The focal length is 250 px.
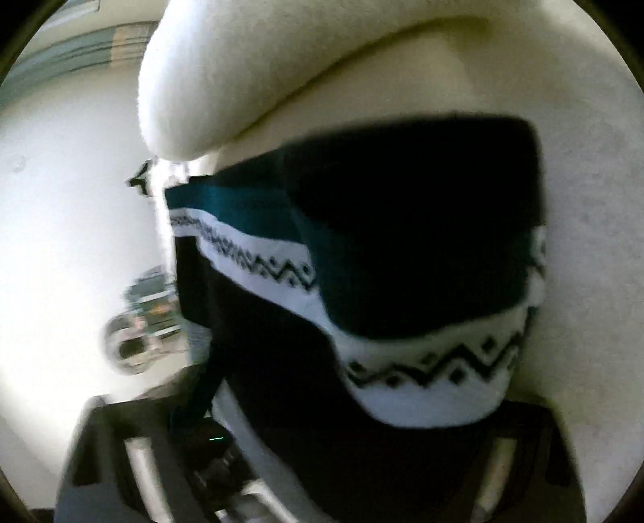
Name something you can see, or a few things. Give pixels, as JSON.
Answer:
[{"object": "dark sweater", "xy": [403, 250]}]

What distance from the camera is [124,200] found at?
4.183 feet

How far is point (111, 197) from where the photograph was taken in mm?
1196

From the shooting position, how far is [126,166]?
3.980 feet

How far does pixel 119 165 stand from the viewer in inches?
46.01

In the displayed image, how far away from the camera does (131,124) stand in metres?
1.13

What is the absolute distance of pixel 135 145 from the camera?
1.21m

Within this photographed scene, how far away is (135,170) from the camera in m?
1.27
